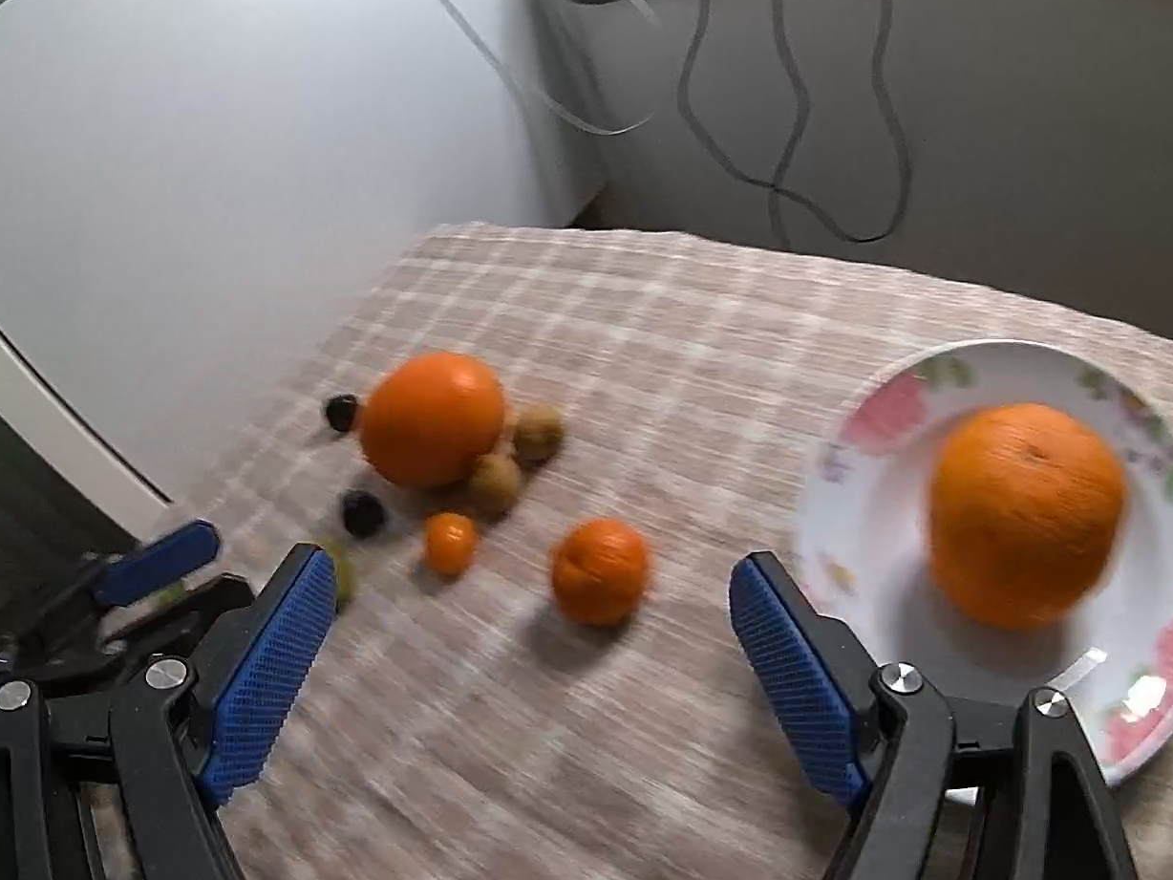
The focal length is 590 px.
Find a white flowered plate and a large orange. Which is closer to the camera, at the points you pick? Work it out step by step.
White flowered plate: pixel (856, 487), depth ≈ 18.7 cm
Large orange: pixel (437, 414), depth ≈ 27.1 cm
Depths: 18.7 < 27.1
Answer: white flowered plate
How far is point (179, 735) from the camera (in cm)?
6.1
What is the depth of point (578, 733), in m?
0.187
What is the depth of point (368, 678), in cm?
23.4
